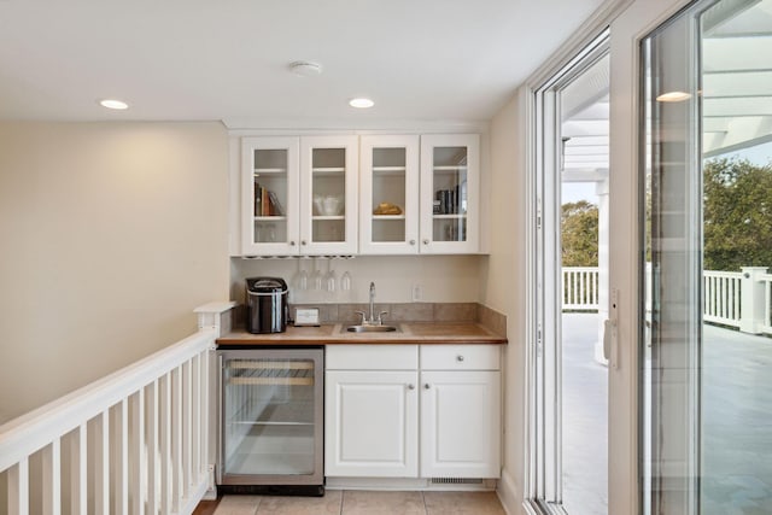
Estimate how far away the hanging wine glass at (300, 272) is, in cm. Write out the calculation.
Endpoints: (301, 257), (298, 289)
Actual size ~ 22.3 cm
Size in pixels = sqrt((301 - 298)**2 + (289 - 257)**2) = 32 px
Focal length ~ 470 px
Depth = focal length * actual size / size in pixels = 470 * 22.3 / 32 = 327.5 cm
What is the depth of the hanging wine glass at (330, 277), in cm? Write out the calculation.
Endpoints: (330, 257), (331, 292)
Actual size ~ 25.1 cm
Size in pixels = sqrt((331 - 330)**2 + (292 - 257)**2) = 35 px
Depth = focal length * actual size / size in pixels = 470 * 25.1 / 35 = 337.1 cm
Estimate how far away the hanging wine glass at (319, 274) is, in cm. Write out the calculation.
Endpoints: (319, 257), (317, 290)
Actual size ~ 22.9 cm
Size in pixels = sqrt((319 - 317)**2 + (290 - 257)**2) = 33 px
Depth = focal length * actual size / size in pixels = 470 * 22.9 / 33 = 326.2 cm
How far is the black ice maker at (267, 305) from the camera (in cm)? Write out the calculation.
Endpoints: (266, 276), (266, 333)
Actual size ~ 34.5 cm
Size in pixels = 333 - 276 = 57 px
Depth = focal length * actual size / size in pixels = 470 * 34.5 / 57 = 284.5 cm
